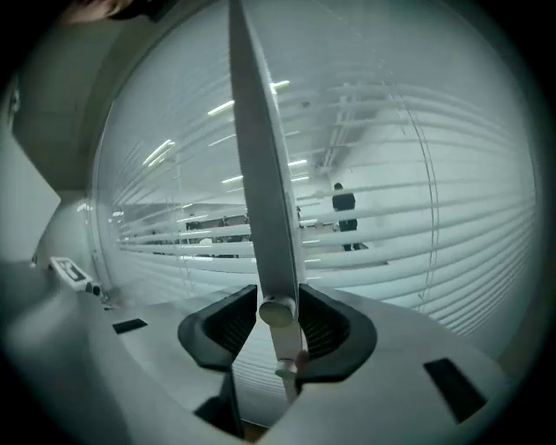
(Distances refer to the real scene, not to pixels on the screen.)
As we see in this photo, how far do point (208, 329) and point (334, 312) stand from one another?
2.60 inches

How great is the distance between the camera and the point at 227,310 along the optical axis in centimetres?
6.6

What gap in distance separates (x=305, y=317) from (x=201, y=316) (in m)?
0.07

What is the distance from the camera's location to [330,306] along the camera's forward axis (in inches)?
2.43

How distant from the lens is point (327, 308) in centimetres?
6.3

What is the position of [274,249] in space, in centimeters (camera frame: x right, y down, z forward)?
(-0.2, 2.5, 11.0)

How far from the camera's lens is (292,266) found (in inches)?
4.48

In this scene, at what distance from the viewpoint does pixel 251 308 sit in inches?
3.66

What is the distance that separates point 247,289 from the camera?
9.4cm

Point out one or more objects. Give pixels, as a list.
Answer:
- wand [261, 174]

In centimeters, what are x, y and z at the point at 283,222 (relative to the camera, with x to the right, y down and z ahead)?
(0.6, 0.1, 11.1)

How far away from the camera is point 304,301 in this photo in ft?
0.28

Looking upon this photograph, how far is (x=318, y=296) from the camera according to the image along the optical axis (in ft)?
0.24
